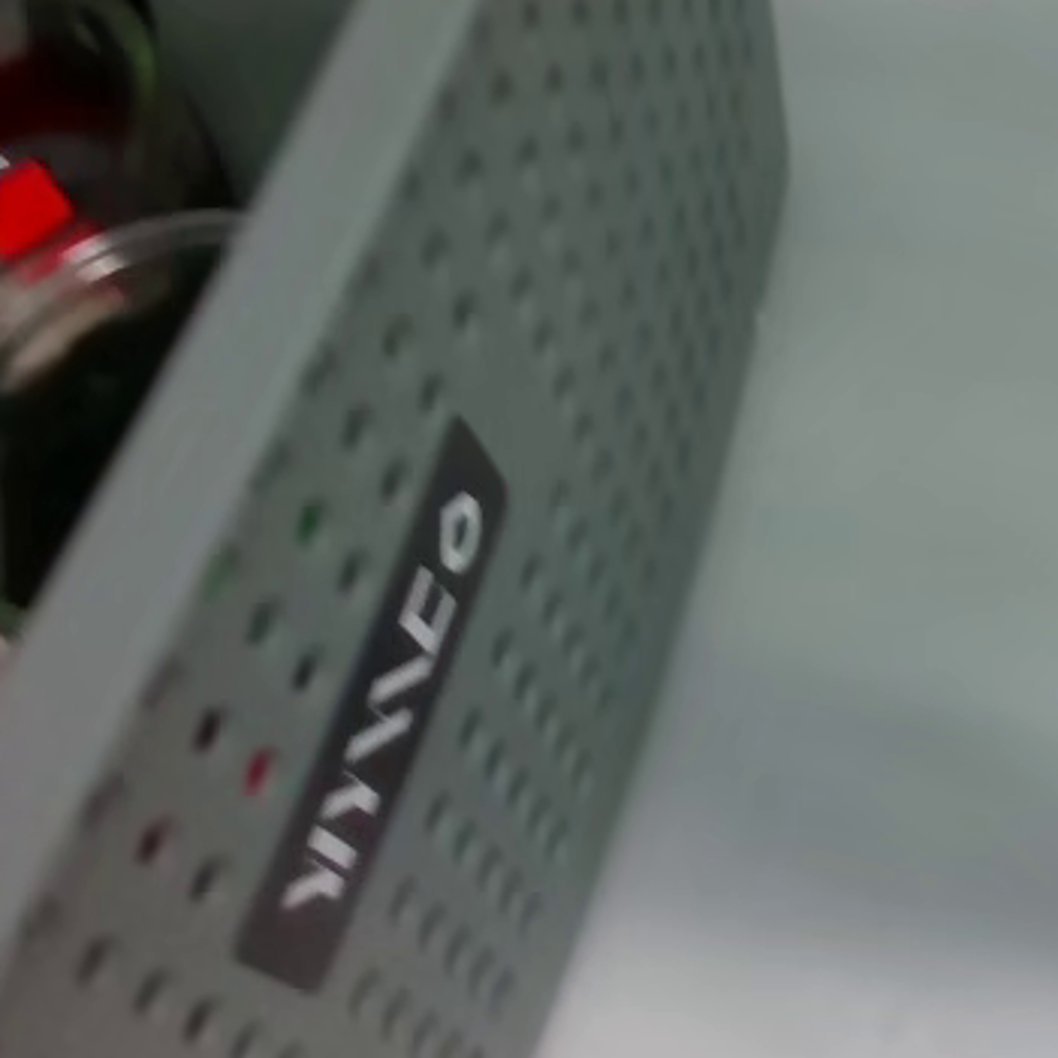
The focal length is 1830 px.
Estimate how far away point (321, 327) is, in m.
0.143
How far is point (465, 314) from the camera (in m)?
0.187
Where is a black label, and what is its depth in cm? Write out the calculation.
Pixel: (299, 911)
Opposite edges: (274, 978), (488, 460)
Apparent span = sqrt((488 - 274)^2 + (978 - 460)^2) = 560 px
Actual span: about 5.7 cm
Distance = focal length * actual span / apparent span = 1830 * 5.7 / 560 = 18.6 cm
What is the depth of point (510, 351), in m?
0.200
